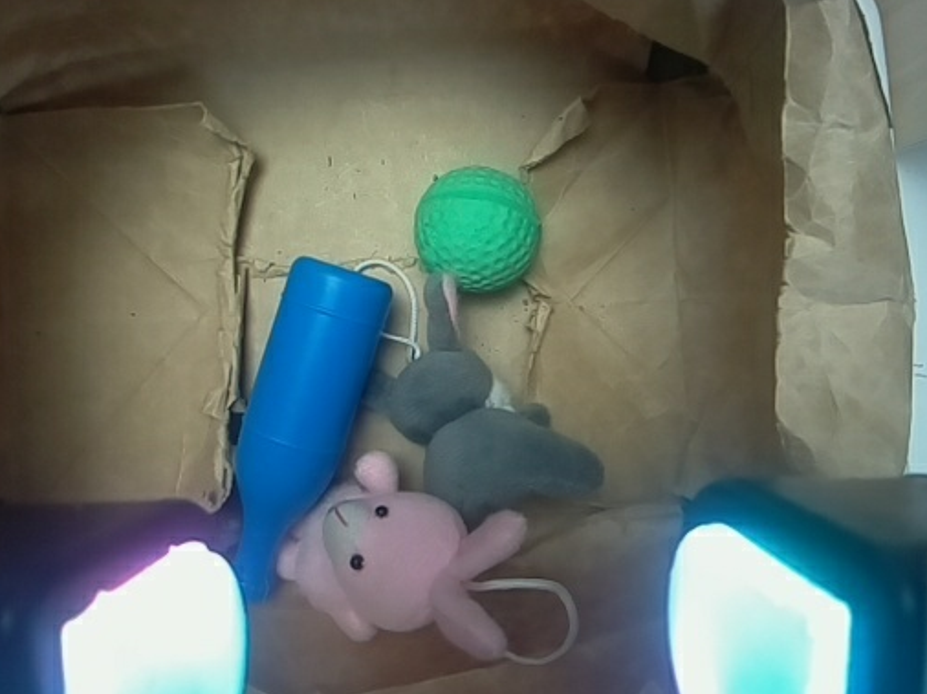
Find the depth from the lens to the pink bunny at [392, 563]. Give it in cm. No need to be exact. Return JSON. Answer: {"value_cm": 17}
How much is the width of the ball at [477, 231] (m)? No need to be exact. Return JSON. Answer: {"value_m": 0.04}
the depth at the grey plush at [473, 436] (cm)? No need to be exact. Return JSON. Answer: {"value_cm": 18}
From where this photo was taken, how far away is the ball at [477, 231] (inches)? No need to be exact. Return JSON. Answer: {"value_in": 7}
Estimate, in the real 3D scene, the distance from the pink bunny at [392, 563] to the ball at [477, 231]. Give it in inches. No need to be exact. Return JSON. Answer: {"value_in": 4}
